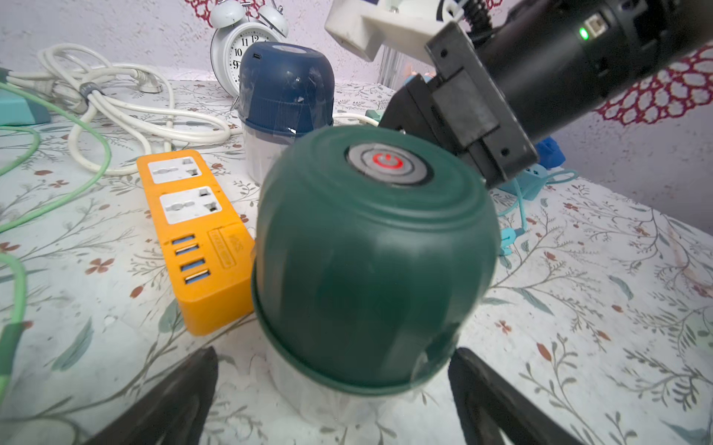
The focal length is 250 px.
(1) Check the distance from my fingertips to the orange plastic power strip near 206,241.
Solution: 10.4 cm away.
